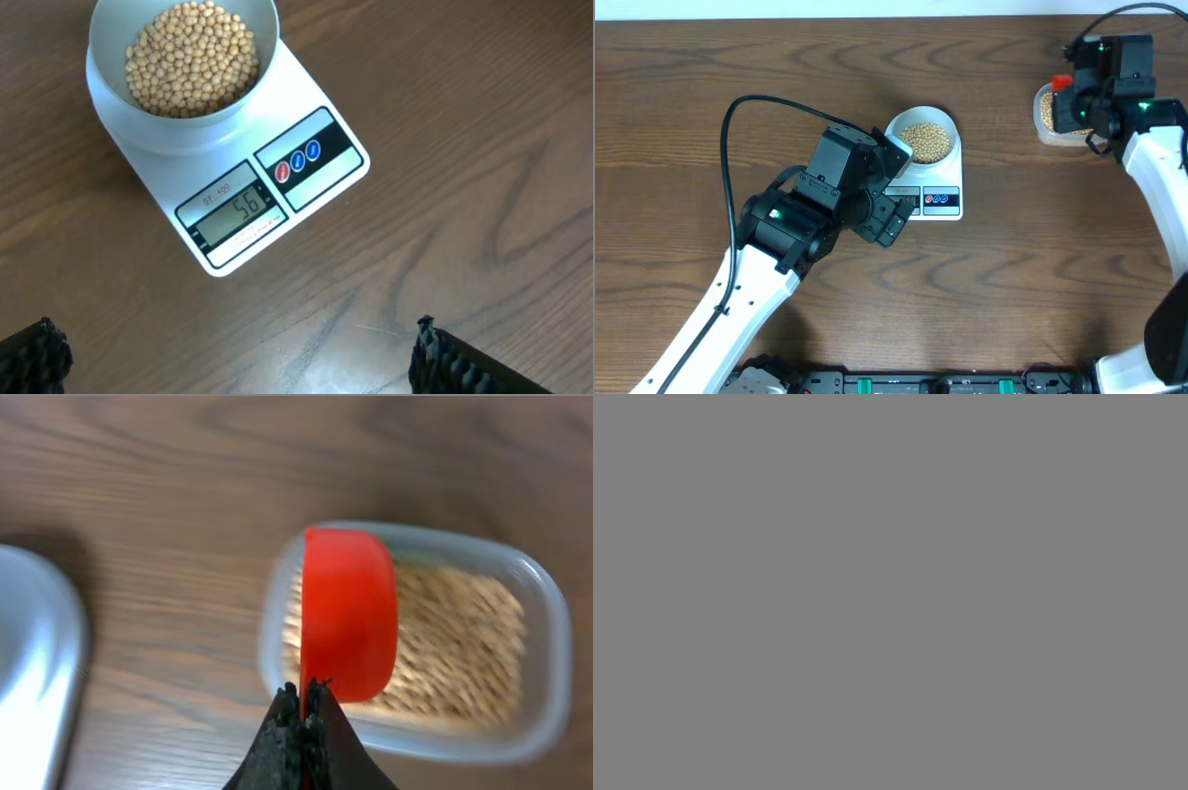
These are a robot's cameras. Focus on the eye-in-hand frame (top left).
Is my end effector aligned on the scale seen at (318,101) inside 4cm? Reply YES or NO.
NO.
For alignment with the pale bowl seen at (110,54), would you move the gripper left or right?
In the photo, the pale bowl seen at (110,54) is found to the left of the gripper.
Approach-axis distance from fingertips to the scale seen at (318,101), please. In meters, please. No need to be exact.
Projected onto the approach axis, the distance from the fingertips to the scale seen at (318,101) comes to 0.24m.
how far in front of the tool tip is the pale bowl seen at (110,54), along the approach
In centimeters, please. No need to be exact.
Projected onto the approach axis, the distance from the fingertips to the pale bowl seen at (110,54) comes to 21cm.
